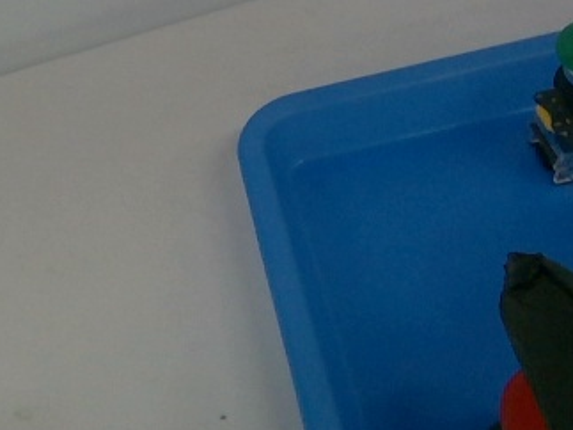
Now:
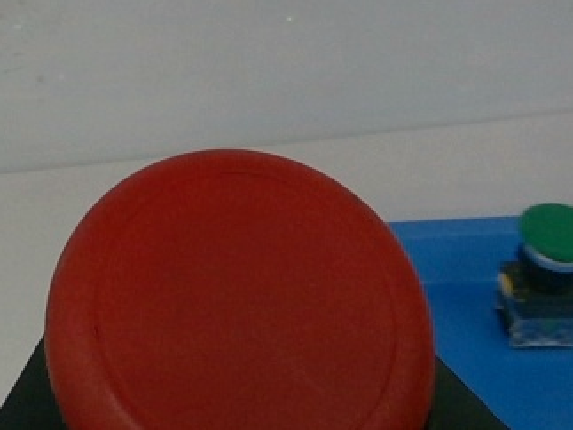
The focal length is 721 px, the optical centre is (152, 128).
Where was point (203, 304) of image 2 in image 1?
moved
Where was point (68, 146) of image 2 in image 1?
[28, 44]
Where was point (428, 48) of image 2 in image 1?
out of view
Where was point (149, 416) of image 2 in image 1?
moved
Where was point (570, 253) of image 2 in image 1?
out of view
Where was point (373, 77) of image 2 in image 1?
out of view
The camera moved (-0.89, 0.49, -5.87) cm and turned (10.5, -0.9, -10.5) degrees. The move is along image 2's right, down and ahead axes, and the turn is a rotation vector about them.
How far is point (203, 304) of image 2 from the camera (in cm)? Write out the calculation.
In image 1: it moved, so can't triangulate
Depth ≈ 6.5 cm
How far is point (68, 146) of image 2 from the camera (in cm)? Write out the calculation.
In image 1: (28, 44)
Lens distortion: small
Corrected for the turn = (28, 44) rotated by (-10.5, 0.9, 10.5) degrees = (46, 156)
Disparity in x = 46 - 68 = -22 px
Pixels from centre = 46 - 152 = -106 px
Depth = (focal length * move right - pixels from centre * move ahead) / disparity = (721 * (-0.89) - (-106) * (-5.87)) / (-22) = (-641.69 - 622.22) / (-22) = -1263.91 / (-22) = 57.5 cm
